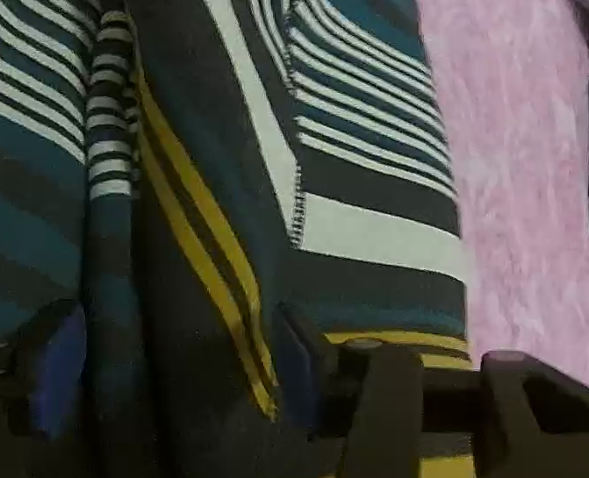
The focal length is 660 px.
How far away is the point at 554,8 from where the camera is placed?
29.96 inches

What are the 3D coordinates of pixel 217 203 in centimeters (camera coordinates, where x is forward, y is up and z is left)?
(15.2, 0.8, 1.8)

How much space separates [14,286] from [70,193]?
0.030 metres

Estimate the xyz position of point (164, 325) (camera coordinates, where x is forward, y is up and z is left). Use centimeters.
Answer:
(14.9, -2.1, 3.0)

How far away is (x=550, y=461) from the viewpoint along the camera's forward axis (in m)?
0.071

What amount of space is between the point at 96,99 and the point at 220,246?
0.056 metres

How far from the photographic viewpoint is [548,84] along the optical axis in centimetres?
69.2

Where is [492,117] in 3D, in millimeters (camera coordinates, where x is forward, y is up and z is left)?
(525, 97, -168)

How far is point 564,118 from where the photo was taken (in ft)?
2.416

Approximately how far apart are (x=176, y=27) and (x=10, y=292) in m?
0.075

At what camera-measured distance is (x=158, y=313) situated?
15.0 centimetres

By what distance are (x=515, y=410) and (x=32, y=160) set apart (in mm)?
123

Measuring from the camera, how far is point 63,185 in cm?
15.6

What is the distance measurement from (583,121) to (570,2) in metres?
0.176

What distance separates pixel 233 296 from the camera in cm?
15.3

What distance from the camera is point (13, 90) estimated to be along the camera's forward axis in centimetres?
14.8

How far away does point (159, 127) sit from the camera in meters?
0.153

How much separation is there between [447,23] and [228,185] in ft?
1.215
